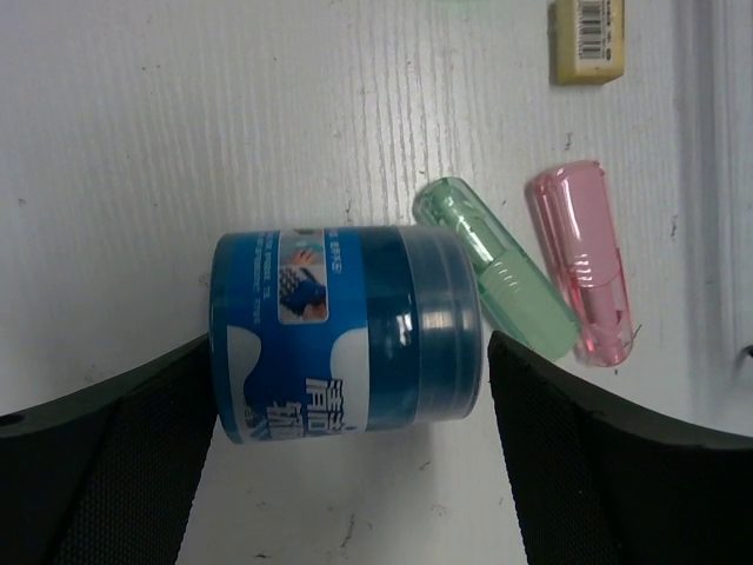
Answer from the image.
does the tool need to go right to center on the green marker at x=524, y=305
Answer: Yes.
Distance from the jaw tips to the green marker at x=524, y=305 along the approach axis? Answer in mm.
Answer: 26 mm.
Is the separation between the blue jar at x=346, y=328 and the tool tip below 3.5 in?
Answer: Yes.
